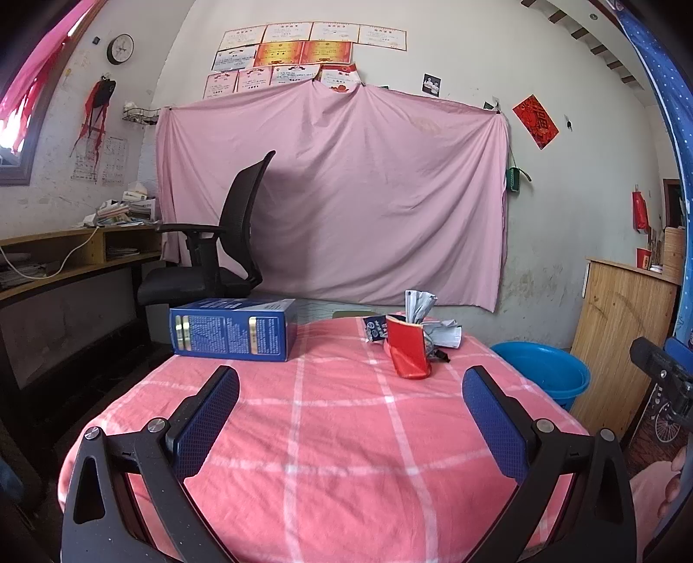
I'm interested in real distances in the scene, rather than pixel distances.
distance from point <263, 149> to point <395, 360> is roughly 1.216 metres
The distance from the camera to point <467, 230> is 1.274 metres.
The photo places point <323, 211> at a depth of 1.228 metres.
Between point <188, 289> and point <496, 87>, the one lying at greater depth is point <496, 87>.
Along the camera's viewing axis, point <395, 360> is 0.353 metres out.
